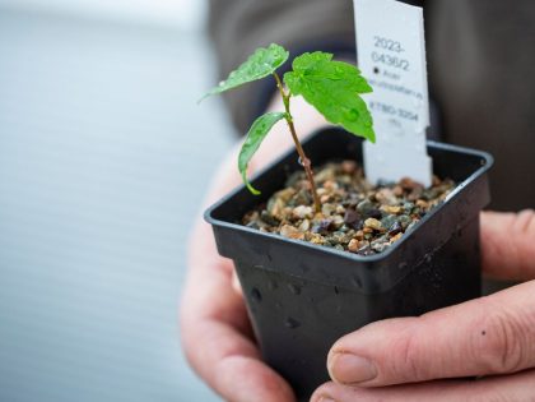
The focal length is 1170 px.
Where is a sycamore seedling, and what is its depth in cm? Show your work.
Position in the image: (313, 88)
Edges: (203, 98), (372, 89)
Apparent size = sqrt((372 - 203)**2 + (98 - 89)**2) = 169 px
Real size ~ 5.1 cm
Distance = focal length * real size / apparent size = 1170 * 5.1 / 169 = 35.3 cm
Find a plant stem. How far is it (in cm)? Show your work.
Position in the image: (298, 143)
Edges: (275, 73), (320, 211)
Apparent size = sqrt((320 - 275)**2 + (211 - 73)**2) = 145 px
Real size ~ 4.6 cm
Distance = focal length * real size / apparent size = 1170 * 4.6 / 145 = 37.1 cm
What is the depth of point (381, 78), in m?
0.378
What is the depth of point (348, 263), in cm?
33.6
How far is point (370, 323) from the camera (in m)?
0.354
